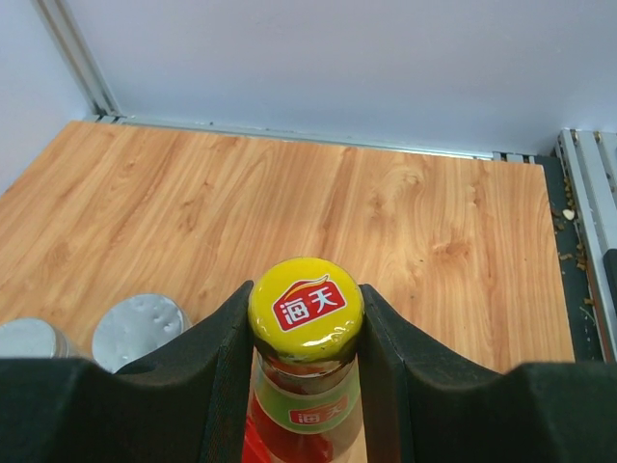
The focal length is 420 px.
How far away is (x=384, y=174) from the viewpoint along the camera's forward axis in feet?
1.786

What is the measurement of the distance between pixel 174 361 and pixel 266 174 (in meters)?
0.491

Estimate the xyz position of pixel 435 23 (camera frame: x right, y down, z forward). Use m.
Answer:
(0.156, -0.256, 0.509)

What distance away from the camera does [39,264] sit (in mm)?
488

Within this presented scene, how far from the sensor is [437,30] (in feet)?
1.690

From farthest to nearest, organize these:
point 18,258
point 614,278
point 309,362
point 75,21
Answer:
1. point 75,21
2. point 18,258
3. point 614,278
4. point 309,362

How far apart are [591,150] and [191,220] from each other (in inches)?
20.99

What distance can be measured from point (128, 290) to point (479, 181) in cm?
43.9

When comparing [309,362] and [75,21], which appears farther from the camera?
[75,21]

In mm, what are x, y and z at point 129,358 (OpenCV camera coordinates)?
(-106, 75, 247)

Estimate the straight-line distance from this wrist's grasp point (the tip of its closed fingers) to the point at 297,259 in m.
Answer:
0.029

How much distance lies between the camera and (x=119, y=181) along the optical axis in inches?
22.39

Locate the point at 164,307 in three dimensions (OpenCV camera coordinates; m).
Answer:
(-0.092, 0.049, 0.268)

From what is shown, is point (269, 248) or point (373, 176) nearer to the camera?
point (269, 248)

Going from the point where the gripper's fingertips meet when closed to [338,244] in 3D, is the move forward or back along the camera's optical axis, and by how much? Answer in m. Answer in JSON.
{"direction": "forward", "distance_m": 0.329}

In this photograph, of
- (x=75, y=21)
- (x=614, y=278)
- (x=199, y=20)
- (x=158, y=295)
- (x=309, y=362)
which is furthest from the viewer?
(x=75, y=21)

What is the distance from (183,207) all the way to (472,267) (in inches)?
13.91

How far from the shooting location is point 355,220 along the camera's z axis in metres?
0.499

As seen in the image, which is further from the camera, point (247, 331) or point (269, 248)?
point (269, 248)

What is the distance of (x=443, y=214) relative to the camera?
1.620ft

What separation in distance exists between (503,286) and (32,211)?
1.908 feet

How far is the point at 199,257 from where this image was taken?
480 mm

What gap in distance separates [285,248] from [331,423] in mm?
351

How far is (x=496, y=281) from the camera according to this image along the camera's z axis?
432mm

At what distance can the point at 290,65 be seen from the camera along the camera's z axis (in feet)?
1.959

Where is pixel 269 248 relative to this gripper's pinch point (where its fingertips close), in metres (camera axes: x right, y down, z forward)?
(-0.047, -0.001, 0.332)

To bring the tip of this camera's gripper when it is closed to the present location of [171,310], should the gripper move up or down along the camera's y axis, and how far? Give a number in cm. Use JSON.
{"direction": "down", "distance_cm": 3.0}
